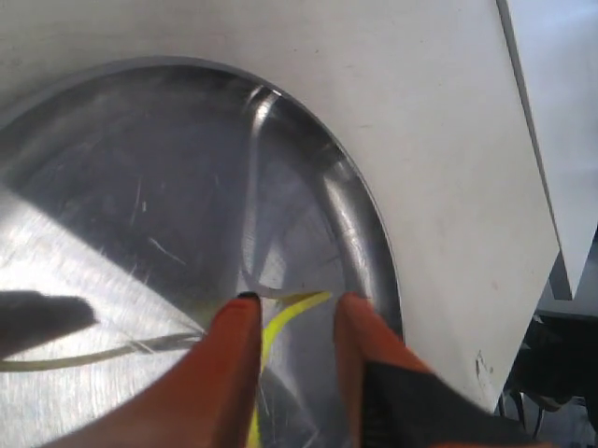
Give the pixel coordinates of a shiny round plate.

(368, 234)

